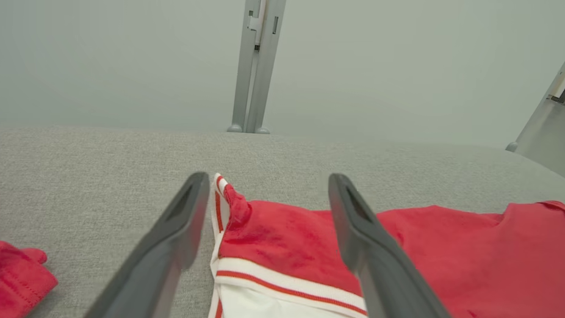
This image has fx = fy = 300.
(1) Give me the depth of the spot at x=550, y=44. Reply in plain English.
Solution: Relative to the camera, the spot at x=550, y=44 sits at a depth of 908 mm.
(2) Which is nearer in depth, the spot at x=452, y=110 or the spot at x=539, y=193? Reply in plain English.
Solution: In the comparison between the spot at x=452, y=110 and the spot at x=539, y=193, the closer to the camera is the spot at x=539, y=193.
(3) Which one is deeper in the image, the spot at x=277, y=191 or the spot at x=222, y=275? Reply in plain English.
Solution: Of the spot at x=222, y=275 and the spot at x=277, y=191, the one farther from the camera is the spot at x=277, y=191.
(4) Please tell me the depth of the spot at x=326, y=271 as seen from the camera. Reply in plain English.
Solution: The spot at x=326, y=271 sits 211 mm from the camera.
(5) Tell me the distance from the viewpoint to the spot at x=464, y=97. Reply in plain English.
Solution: The distance from the camera to the spot at x=464, y=97 is 922 mm.
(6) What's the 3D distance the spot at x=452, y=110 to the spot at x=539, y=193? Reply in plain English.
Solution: Measured in 3D, the distance from the spot at x=452, y=110 to the spot at x=539, y=193 is 530 mm.
